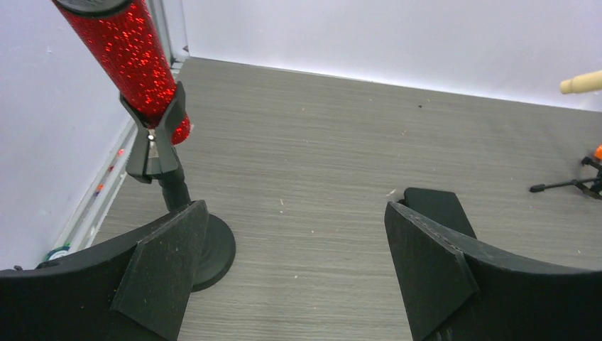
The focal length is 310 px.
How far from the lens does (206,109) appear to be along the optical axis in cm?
59.5

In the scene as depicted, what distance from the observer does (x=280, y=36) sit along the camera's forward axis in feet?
2.271

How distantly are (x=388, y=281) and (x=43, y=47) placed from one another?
52.3 cm

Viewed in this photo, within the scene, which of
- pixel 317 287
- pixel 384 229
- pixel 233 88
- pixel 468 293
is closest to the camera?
pixel 468 293

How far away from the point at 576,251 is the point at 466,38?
1.544ft

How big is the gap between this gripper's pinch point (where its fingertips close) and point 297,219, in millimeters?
315

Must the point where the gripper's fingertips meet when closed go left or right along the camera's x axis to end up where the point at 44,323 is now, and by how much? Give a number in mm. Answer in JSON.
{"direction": "left", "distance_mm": 45}

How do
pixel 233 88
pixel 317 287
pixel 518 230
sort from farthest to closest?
pixel 233 88
pixel 518 230
pixel 317 287

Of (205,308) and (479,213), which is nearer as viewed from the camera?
(205,308)

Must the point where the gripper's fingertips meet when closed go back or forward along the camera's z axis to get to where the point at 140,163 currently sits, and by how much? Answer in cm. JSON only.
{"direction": "forward", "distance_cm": 8.1}

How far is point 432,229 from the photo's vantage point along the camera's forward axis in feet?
0.346

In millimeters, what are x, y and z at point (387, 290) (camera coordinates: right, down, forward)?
(115, 158, 406)

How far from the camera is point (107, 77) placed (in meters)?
0.495

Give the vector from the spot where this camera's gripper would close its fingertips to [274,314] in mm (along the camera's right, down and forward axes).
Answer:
(-29, 155, 220)

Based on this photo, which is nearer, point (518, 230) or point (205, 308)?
point (205, 308)

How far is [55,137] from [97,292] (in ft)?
1.432

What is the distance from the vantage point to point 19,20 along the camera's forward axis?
1.078ft

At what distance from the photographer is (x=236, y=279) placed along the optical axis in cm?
39.0

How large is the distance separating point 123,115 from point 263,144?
265mm

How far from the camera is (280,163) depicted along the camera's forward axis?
0.527 metres

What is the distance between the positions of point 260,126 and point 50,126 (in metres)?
0.312

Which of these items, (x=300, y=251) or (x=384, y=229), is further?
(x=384, y=229)

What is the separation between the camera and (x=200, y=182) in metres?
0.481

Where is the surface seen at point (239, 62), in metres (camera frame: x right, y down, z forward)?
(-0.145, -0.255, 0.721)

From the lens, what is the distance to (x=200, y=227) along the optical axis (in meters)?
0.141

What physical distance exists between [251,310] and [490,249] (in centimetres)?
33.7

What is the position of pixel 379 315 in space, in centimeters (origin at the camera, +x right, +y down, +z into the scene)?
(9.9, 18.2, 38.3)
